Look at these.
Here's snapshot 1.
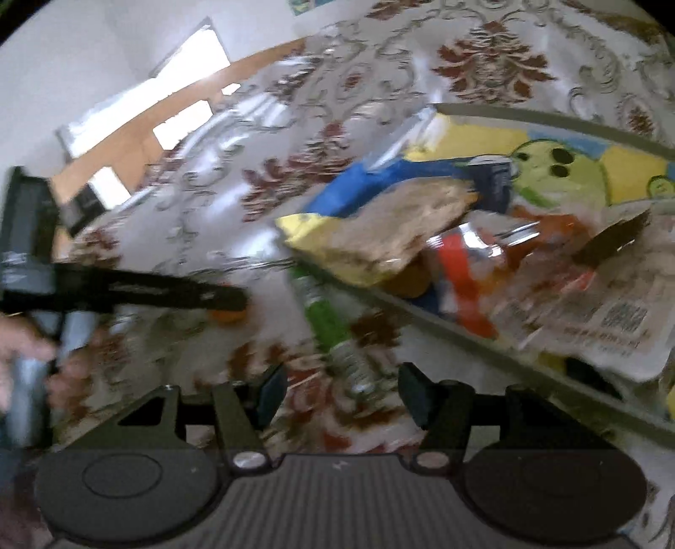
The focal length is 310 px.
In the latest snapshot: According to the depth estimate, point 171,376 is 202 mm from the camera.
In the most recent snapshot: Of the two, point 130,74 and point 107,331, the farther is point 130,74.
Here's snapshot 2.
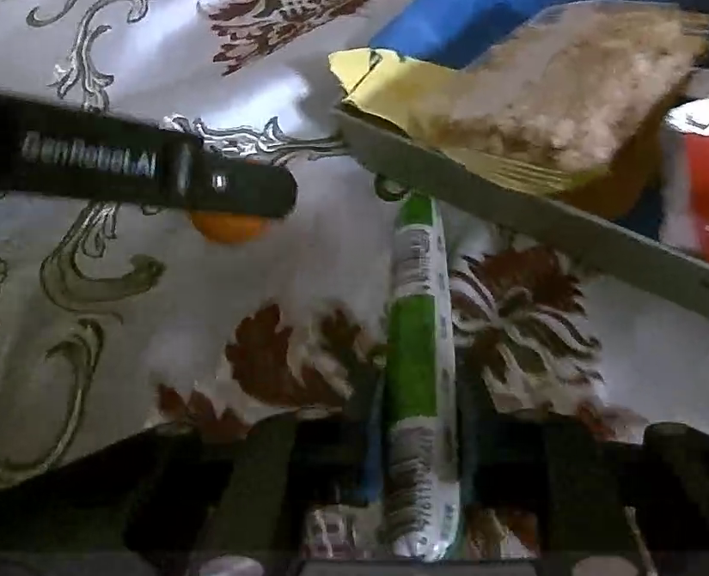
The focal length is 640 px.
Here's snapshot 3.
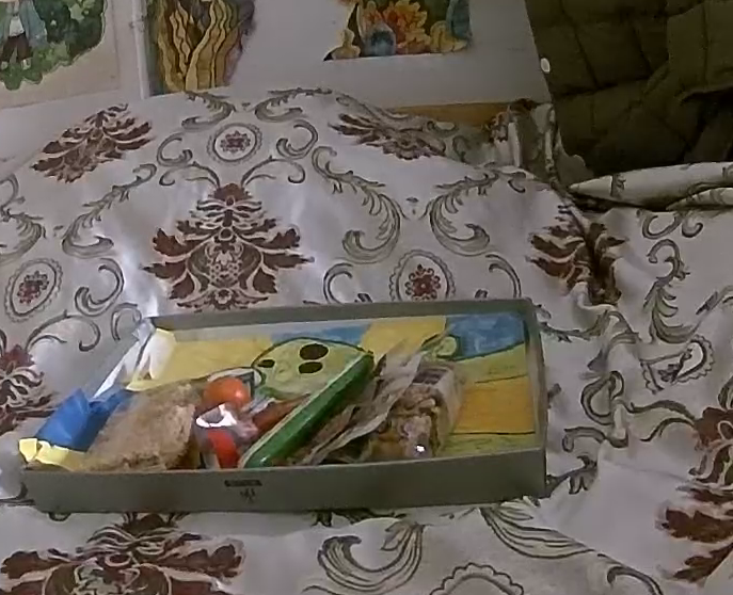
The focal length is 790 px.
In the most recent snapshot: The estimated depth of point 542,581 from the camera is 347 mm.
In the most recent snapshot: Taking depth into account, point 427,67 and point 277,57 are 242 mm apart.
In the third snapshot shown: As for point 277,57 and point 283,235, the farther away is point 277,57.
